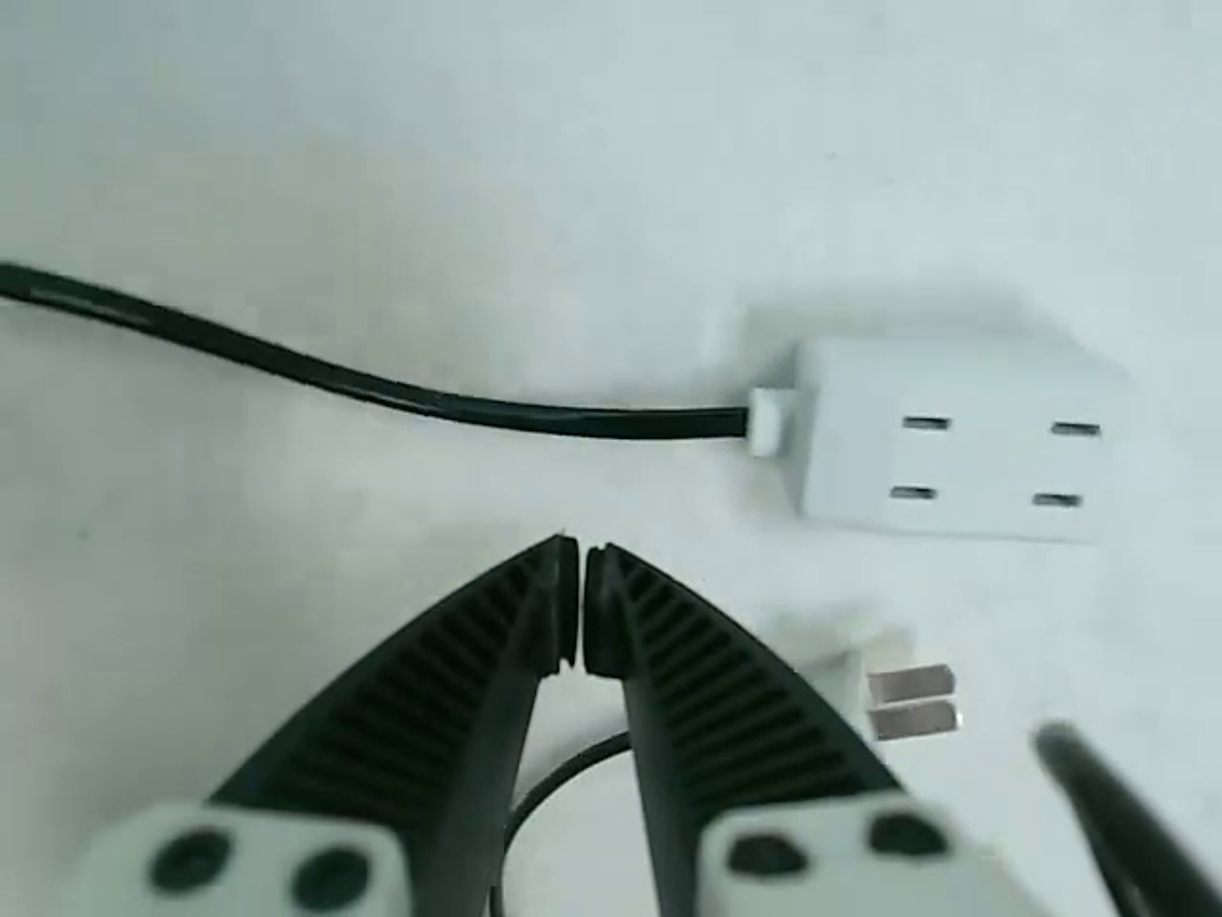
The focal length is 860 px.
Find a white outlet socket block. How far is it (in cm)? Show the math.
Position in the image: (948, 434)
Endpoints: (749, 425), (1117, 443)
Apparent span = sqrt((1117 - 749)**2 + (443 - 425)**2) = 368 px
True span ~ 6.3 cm
Distance from the camera = focal length * true span / apparent span = 860 * 6.3 / 368 = 14.7 cm
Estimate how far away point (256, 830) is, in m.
0.076
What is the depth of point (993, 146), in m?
0.147
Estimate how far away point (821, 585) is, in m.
0.177
